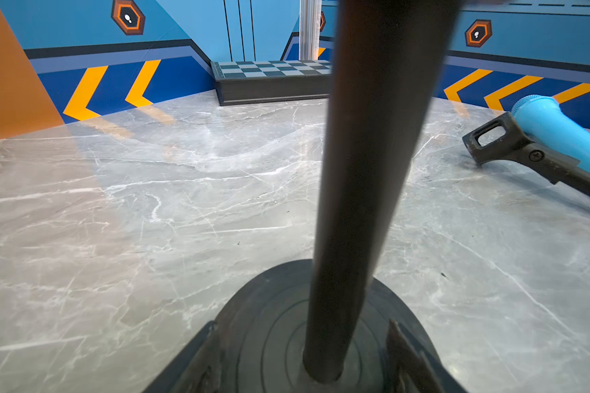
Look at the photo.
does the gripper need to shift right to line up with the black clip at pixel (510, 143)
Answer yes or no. Yes.
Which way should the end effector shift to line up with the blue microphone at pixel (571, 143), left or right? Right.
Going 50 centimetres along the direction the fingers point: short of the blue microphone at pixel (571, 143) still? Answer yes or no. No.
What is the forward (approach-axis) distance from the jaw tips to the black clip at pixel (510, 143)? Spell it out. Seventeen centimetres.
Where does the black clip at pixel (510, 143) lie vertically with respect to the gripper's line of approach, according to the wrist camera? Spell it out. Three centimetres up.
